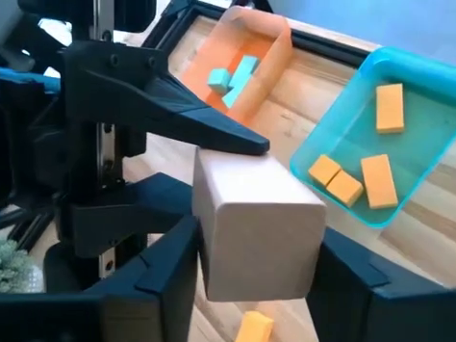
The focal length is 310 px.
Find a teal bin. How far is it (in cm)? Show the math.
Position in the image: (432, 125)
Edge pixels: (343, 91), (437, 162)
Size in the image = sqrt((437 - 343)^2 + (162 - 91)^2) = 118 px
Actual size ≈ 13.5 cm
Depth = focal length * actual size / size in the image = 310 * 13.5 / 118 = 35.5 cm
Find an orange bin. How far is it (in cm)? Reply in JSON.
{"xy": [266, 85], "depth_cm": 48.9}
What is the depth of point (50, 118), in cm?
13.6
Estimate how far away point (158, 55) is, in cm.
14.5
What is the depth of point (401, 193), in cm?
36.8
